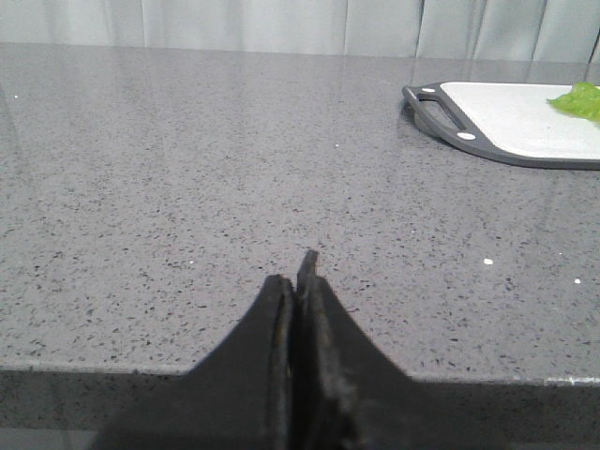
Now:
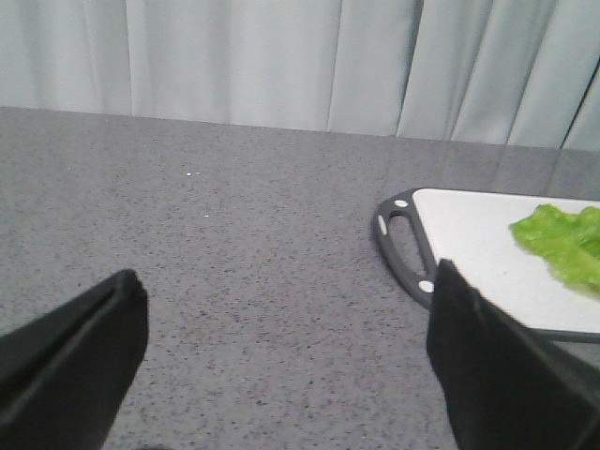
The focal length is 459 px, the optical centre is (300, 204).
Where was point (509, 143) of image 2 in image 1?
[534, 60]
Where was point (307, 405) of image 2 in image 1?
[347, 211]
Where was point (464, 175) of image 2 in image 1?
[491, 77]
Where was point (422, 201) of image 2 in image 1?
[450, 89]
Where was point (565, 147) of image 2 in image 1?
[593, 61]
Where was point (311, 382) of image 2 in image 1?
[350, 197]
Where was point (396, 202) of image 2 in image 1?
[423, 89]
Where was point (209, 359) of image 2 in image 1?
[239, 185]
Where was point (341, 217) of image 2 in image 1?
[366, 101]
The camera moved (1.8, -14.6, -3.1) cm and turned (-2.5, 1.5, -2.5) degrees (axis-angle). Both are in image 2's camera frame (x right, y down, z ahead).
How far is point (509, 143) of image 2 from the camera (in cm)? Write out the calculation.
Match in image 1: (534, 60)
Lens distortion: small
Without the rotation = (534, 60) rotated by (2.5, -1.5, 2.5) degrees = (529, 50)
Parallax in y = 50 - 143 = -93 px
Pixels from centre = 50 - 204 = -154 px
Depth = (focal length · move down - pixels from centre · move ahead) / parallax = (459 · (-14.6) - (-154) · (-3.1)) / (-93) = (-6701.4 - 477.4) / (-93) = -7178.8 / (-93) = 77.2 cm
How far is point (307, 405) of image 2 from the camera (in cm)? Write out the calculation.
Match in image 1: (347, 211)
Lens distortion: small
Without the rotation = (347, 211) rotated by (2.5, -1.5, 2.5) degrees = (335, 193)
Parallax in y = 193 - 405 = -212 px
Pixels from centre = 193 - 204 = -11 px
Depth = (focal length · move down - pixels from centre · move ahead) / parallax = (459 · (-14.6) - (-11) · (-3.1)) / (-212) = (-6701.4 - 34.1) / (-212) = -6735.5 / (-212) = 31.8 cm
